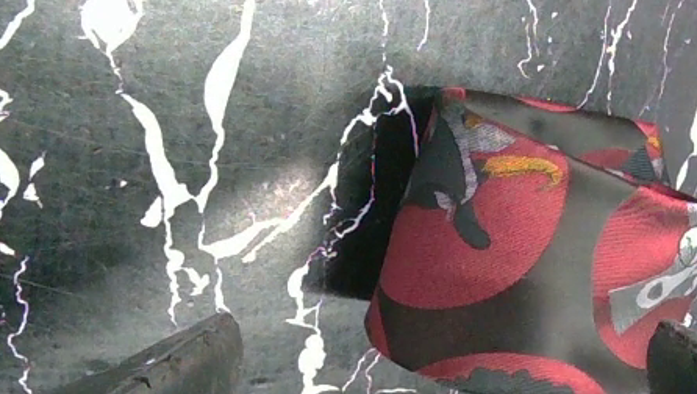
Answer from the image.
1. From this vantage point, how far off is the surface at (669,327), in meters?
It's 0.127 meters away.
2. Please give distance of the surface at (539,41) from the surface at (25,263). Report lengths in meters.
It comes to 0.156 meters.
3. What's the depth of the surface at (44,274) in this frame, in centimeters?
Depth: 16.8 centimeters.
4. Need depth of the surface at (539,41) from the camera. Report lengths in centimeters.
Estimated at 21.3 centimeters.
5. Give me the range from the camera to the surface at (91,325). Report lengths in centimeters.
Close to 17.6 centimeters.
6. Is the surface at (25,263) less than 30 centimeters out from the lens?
Yep
